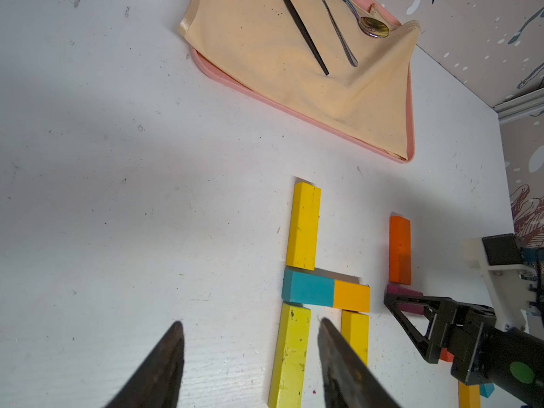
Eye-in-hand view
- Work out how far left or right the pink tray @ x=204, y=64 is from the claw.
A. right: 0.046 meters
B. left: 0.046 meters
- B
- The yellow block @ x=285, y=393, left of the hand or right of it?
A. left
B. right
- B
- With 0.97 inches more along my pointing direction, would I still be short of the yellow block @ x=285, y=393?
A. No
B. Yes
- B
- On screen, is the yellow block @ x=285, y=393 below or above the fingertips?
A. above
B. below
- B
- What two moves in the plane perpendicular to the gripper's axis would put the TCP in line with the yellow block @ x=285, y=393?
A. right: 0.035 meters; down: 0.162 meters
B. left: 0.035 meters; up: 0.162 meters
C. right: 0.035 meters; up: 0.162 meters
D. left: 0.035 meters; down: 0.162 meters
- A
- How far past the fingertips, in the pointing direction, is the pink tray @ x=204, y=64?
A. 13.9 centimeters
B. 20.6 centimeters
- B
